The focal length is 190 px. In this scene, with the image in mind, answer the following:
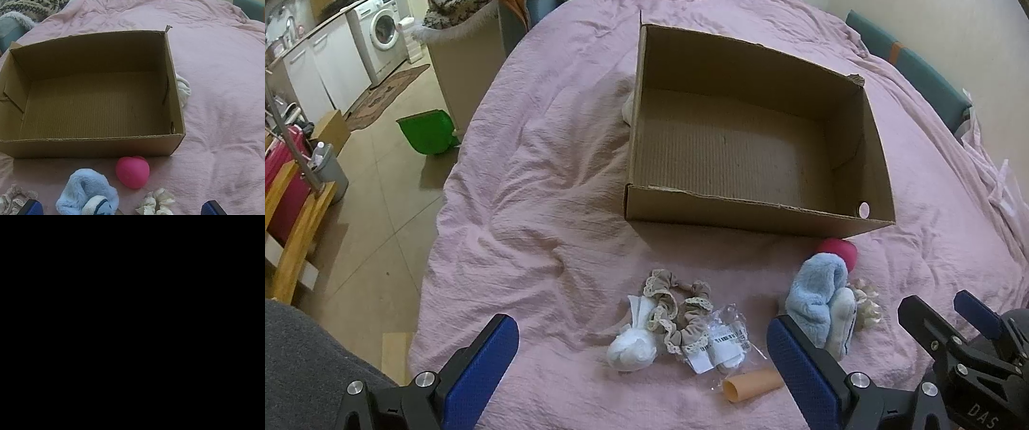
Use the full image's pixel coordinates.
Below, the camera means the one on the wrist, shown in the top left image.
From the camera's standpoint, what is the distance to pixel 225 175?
0.242 metres

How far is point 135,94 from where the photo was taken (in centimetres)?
36.1

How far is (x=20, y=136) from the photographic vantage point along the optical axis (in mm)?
321

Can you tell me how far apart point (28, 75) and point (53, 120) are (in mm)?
127

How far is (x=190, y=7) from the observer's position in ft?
3.837

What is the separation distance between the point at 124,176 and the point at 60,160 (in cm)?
11.8

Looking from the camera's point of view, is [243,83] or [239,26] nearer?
[243,83]

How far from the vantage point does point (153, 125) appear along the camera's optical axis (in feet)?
1.075

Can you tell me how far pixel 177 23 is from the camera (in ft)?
3.228

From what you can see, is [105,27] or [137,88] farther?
[105,27]

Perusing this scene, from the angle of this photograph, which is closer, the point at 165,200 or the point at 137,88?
the point at 165,200

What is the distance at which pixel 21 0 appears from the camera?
670mm

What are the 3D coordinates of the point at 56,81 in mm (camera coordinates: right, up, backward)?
(-157, 59, -384)

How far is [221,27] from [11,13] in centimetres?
104.5

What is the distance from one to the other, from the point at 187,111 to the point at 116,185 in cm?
20.4

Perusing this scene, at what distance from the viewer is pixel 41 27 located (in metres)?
0.737

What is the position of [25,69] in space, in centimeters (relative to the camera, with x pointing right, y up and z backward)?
(-21.5, 8.9, -34.8)
